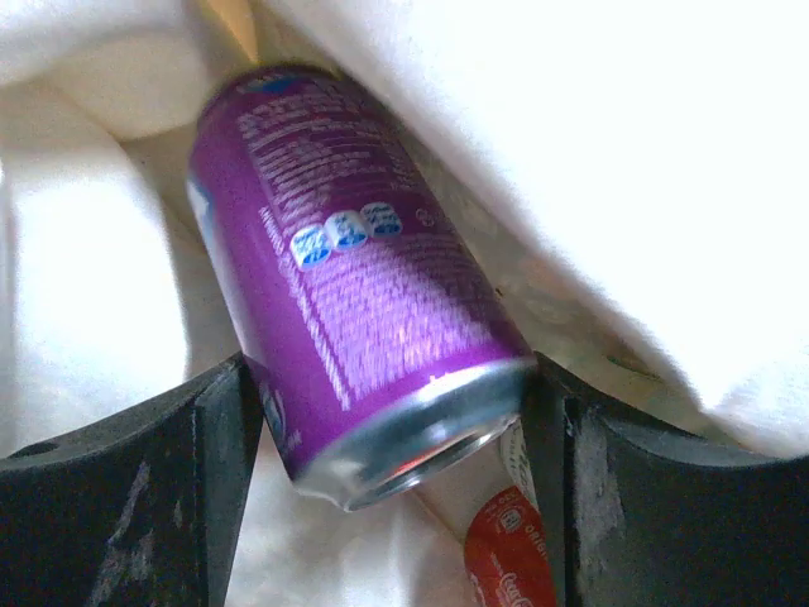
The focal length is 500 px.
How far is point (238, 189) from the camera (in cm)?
11.8
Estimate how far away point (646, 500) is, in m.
0.071
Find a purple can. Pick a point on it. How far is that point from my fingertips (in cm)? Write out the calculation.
Where the fingertips would meet: pixel (403, 356), depth ≈ 14.9 cm
Purple can: pixel (355, 266), depth ≈ 10.5 cm
Ahead = object depth − fingertip depth = 10.5 − 14.9 = -4.4 cm
Right of the fingertips ≈ -0.9 cm
Down from the fingertips ≈ -2.4 cm
Distance = √(ahead² + right² + down²) = √((-4.4)² + (-0.9)² + (-2.4)²) = 5.1 cm
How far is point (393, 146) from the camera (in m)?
0.129
